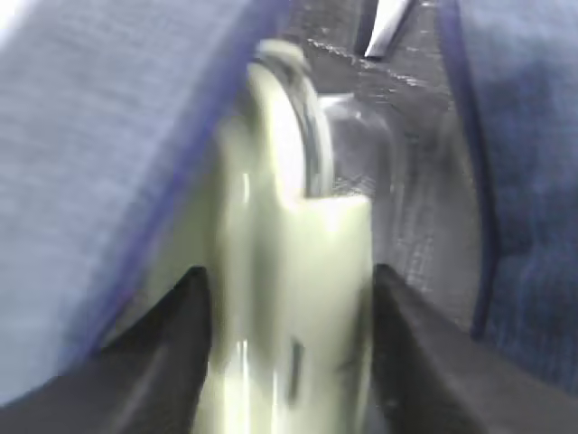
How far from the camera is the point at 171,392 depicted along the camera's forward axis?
0.08 m

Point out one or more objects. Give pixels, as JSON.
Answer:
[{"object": "lunch box", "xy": [289, 271]}]

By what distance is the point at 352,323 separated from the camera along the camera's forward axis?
99 millimetres

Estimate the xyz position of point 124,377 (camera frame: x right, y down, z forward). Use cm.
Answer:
(-2.6, 2.7, 6.9)

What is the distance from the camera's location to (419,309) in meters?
0.09

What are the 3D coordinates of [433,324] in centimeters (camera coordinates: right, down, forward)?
(2.8, 2.4, 8.7)

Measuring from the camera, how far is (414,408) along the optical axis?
3.27 inches

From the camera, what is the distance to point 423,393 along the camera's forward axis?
7.8cm

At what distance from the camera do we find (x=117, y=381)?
6.8cm

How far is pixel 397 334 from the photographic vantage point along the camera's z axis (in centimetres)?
9.2

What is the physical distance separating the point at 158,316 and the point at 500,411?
62 millimetres

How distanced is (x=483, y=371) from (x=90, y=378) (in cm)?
6.2

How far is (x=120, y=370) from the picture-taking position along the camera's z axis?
72mm

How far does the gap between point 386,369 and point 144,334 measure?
54mm
